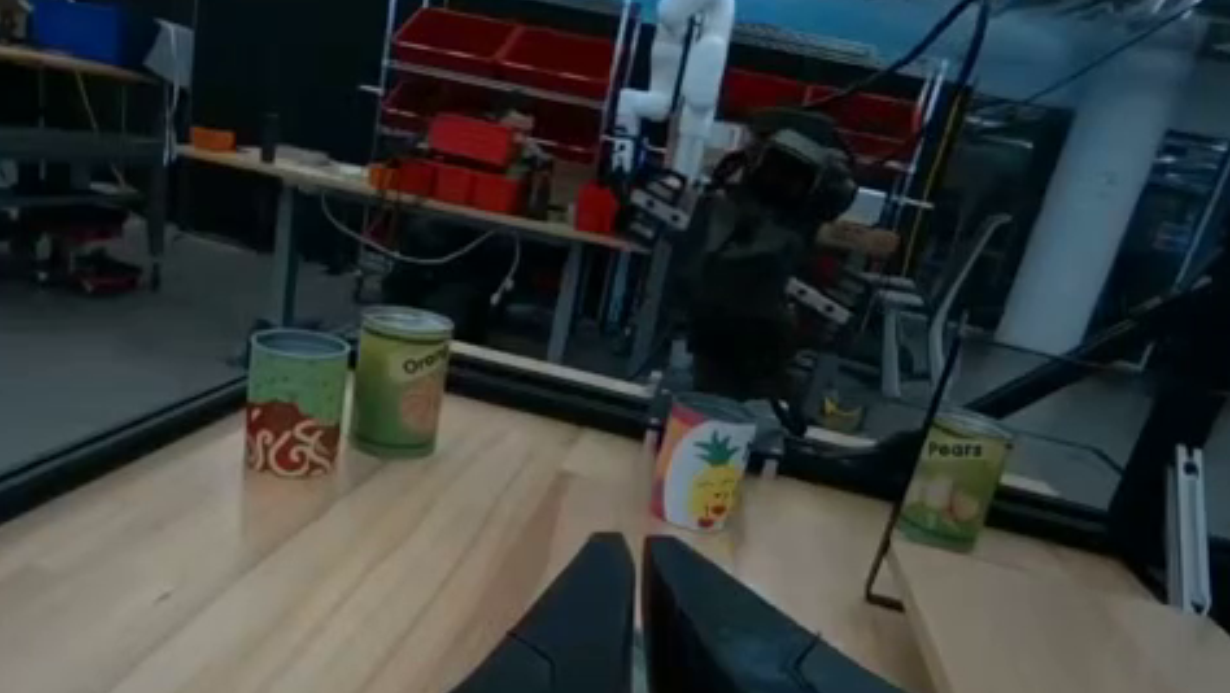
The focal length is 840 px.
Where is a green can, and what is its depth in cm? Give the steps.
Pixel: (969, 442)
Opposite edges: (918, 468), (994, 494)
Apparent size = √((994 − 918)² + (494 − 468)²) = 80 px
Actual size ≈ 6.1 cm
Depth = focal length × actual size / apparent size = 840 × 6.1 / 80 = 64.0 cm
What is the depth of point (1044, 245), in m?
4.120
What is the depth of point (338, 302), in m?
3.664
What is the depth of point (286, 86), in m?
4.148
